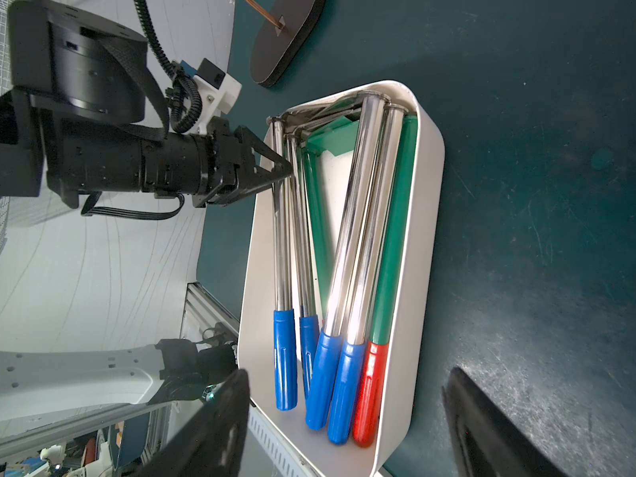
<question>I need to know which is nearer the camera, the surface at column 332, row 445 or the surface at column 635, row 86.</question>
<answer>Comparing the surface at column 332, row 445 with the surface at column 635, row 86, the nearer to the camera is the surface at column 635, row 86.</answer>
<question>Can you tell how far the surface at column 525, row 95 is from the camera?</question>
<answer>The distance between the lens and the surface at column 525, row 95 is 9.0 inches.</answer>
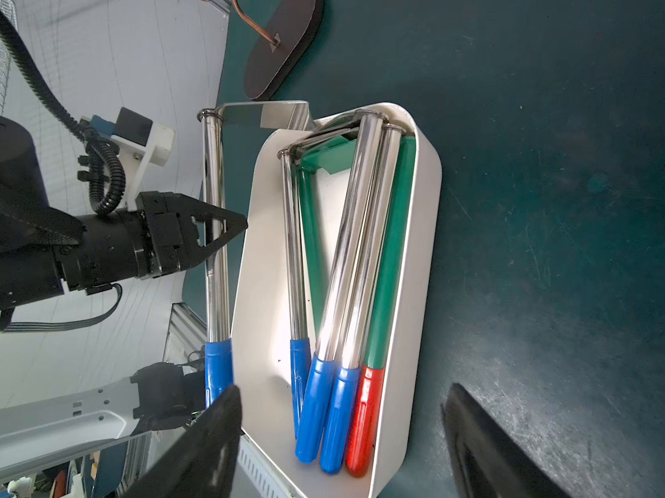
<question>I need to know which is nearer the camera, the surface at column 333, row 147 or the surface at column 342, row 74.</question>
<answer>Comparing the surface at column 333, row 147 with the surface at column 342, row 74, the nearer to the camera is the surface at column 333, row 147.</answer>
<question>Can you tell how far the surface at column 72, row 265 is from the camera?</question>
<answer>The distance between the lens and the surface at column 72, row 265 is 8.6 inches.</answer>
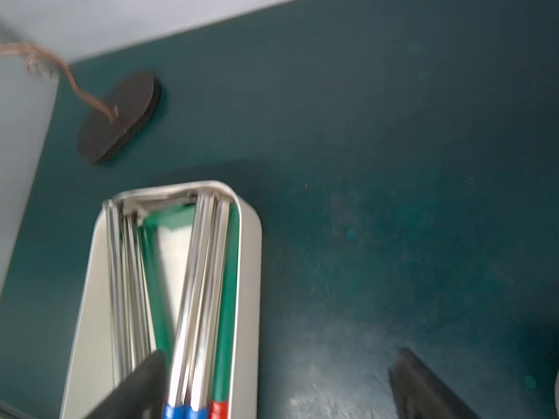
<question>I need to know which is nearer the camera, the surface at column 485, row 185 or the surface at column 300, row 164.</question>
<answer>Comparing the surface at column 485, row 185 with the surface at column 300, row 164, the nearer to the camera is the surface at column 485, row 185.</answer>
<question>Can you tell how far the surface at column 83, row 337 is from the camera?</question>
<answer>The distance between the lens and the surface at column 83, row 337 is 14.5 inches.</answer>
